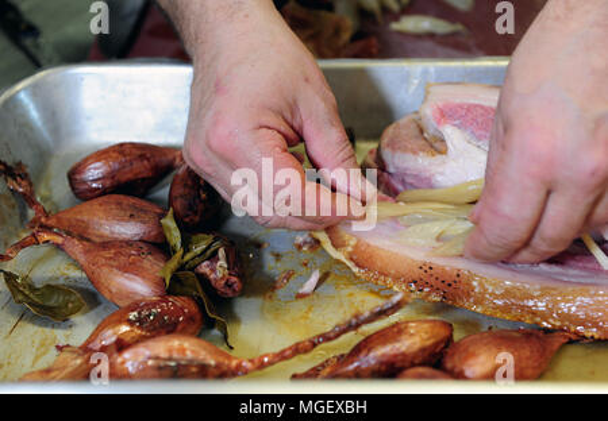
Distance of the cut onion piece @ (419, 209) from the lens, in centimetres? 51.5 centimetres
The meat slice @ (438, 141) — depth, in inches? 20.9 inches
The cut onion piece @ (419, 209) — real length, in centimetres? 6.3 centimetres
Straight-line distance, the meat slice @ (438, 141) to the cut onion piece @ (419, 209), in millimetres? 49 millimetres
